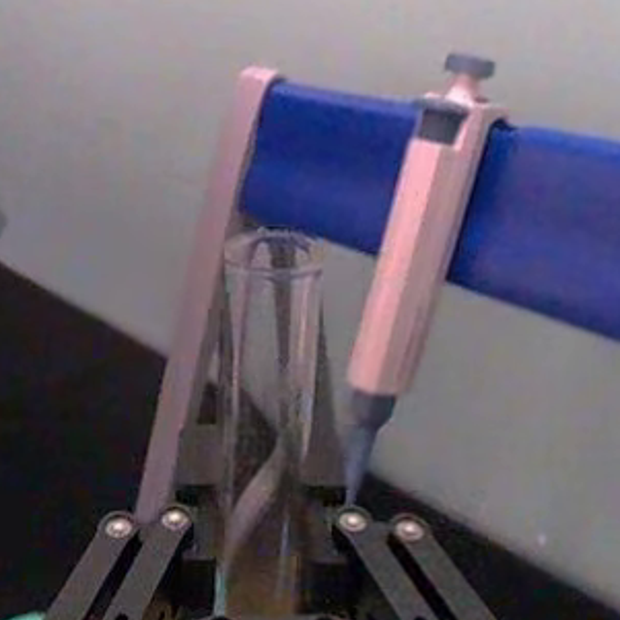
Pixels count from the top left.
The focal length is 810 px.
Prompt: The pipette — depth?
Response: 302 mm.

